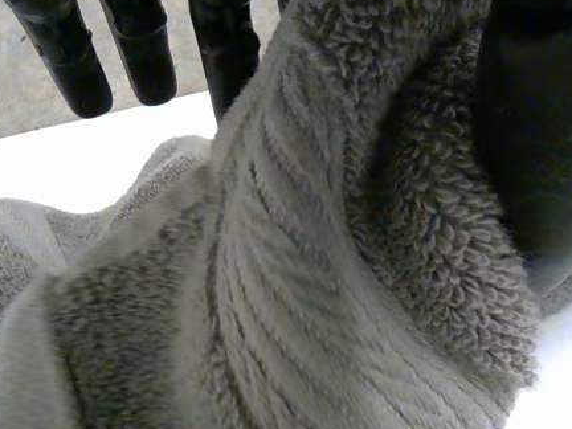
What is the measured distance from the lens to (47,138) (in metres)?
0.612

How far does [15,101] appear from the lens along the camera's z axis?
62.2 cm

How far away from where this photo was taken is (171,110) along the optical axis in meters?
0.652

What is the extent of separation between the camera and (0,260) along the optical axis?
0.212m

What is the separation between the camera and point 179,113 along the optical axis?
0.637m

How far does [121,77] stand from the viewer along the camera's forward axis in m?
0.661

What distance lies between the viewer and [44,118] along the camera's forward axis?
2.101 ft

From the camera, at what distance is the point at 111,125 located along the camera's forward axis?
2.056 feet

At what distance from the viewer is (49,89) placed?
633 mm
